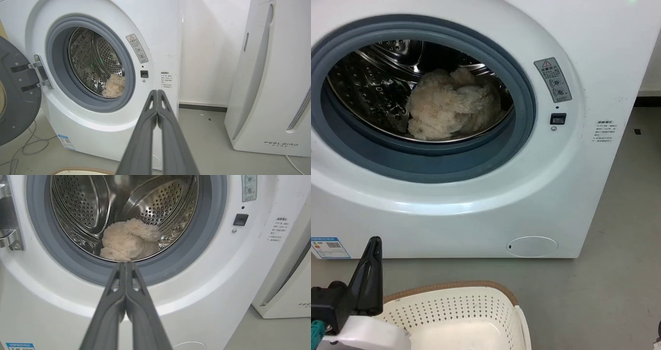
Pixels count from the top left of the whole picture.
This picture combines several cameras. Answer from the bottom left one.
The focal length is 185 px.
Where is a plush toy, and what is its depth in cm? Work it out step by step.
Pixel: (129, 240)
Edge pixels: (101, 239), (158, 239)
Size in the image = 158 - 101 = 57 px
Physical size ~ 15.4 cm
Distance = focal length * physical size / size in the image = 185 * 15.4 / 57 = 50.0 cm
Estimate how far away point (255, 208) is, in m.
0.33
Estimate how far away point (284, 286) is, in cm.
66.8
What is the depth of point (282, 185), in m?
0.29
